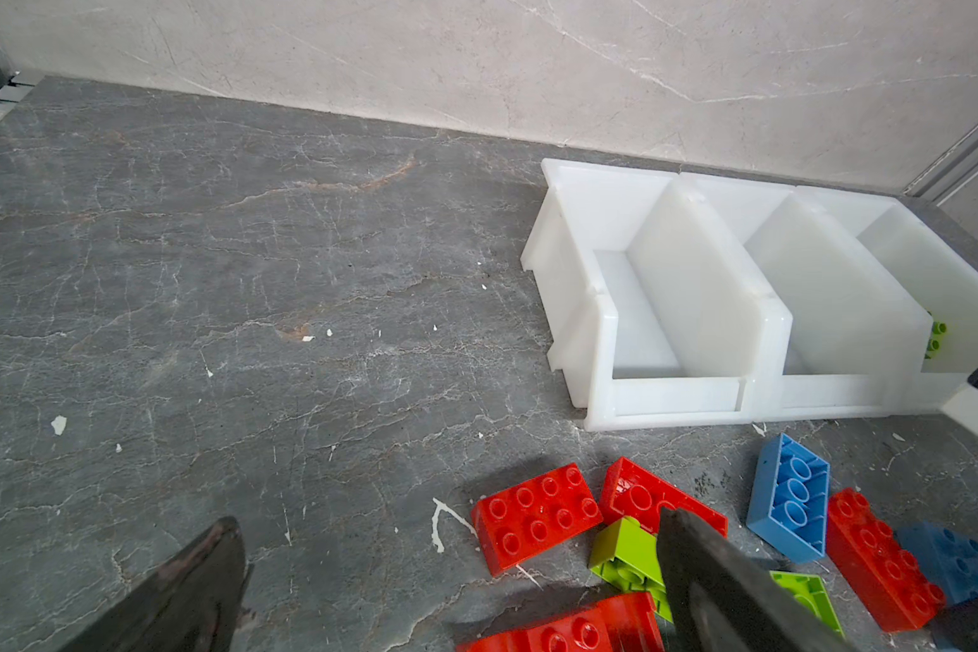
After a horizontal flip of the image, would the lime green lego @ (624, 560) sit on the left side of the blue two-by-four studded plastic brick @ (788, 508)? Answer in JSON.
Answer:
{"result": "no"}
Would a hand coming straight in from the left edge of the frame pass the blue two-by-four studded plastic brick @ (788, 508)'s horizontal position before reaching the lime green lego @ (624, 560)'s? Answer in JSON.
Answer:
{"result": "no"}
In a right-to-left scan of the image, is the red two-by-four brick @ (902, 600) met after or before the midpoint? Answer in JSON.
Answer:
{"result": "before"}
